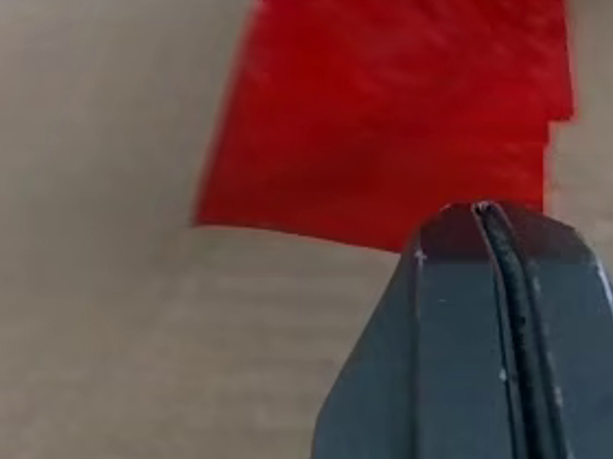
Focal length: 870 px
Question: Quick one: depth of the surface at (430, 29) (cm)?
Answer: 12.2 cm

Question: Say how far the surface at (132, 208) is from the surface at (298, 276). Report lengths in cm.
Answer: 2.4 cm

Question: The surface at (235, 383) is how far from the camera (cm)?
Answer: 9.8 cm

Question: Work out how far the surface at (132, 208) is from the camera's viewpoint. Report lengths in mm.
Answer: 113 mm

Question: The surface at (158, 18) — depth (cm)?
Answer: 13.2 cm

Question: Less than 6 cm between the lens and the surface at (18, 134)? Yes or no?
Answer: no

